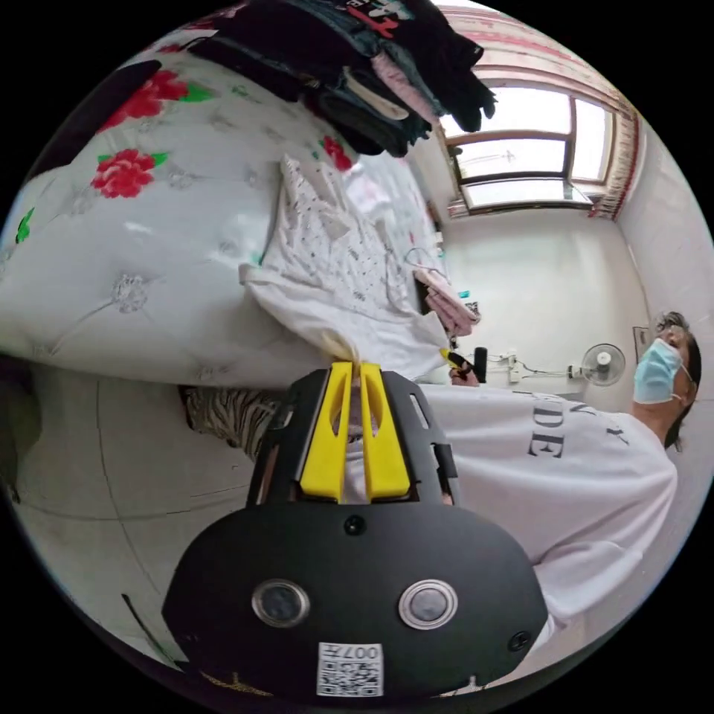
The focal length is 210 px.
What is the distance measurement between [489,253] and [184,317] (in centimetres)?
289.5

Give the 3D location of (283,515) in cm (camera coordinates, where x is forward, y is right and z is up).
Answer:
(4.7, -2.1, -4.2)

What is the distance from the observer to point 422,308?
100.8 cm

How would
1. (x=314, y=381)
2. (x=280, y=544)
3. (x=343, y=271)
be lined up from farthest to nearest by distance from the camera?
(x=343, y=271), (x=314, y=381), (x=280, y=544)

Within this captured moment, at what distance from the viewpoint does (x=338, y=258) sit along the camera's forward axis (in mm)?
399

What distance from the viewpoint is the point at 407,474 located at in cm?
6.6

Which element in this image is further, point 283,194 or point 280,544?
point 283,194

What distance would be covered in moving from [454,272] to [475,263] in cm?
29.4

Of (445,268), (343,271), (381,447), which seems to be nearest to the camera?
(381,447)

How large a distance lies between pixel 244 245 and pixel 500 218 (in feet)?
9.872

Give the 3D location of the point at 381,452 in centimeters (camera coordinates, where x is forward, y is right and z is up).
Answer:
(7.3, 0.8, -3.3)

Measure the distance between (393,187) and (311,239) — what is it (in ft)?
2.980

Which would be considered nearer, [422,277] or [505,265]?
[422,277]

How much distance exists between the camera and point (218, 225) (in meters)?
0.188

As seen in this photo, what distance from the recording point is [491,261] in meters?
2.075

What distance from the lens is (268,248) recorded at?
0.846 ft

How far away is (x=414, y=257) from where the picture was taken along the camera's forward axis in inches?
39.47

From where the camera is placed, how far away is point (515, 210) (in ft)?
4.958

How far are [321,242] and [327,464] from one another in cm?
39.1

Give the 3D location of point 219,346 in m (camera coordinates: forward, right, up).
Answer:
(0.204, -0.159, 0.020)

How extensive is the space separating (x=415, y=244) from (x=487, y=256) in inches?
67.25

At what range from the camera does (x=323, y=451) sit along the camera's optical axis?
0.072 meters

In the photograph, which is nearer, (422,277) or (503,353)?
(422,277)
